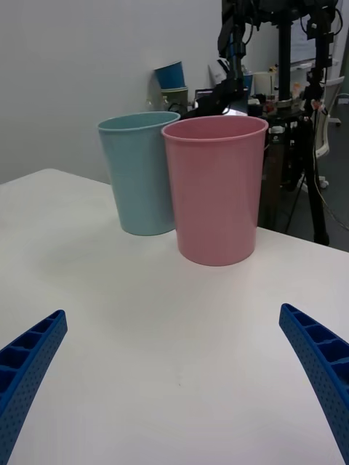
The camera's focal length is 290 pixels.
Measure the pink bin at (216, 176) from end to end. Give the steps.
Physical size ~ 26.5 cm
Endpoints: (214, 116), (214, 265)
Size in the image = 265 - 116 = 149 px
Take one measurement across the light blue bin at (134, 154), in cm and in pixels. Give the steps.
Physical size ~ 26.3 cm
Endpoints: (139, 113), (139, 235)
Size in the image = 235 - 113 = 122 px
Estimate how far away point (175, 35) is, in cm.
202.5
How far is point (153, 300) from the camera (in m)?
0.445
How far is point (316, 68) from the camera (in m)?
0.832
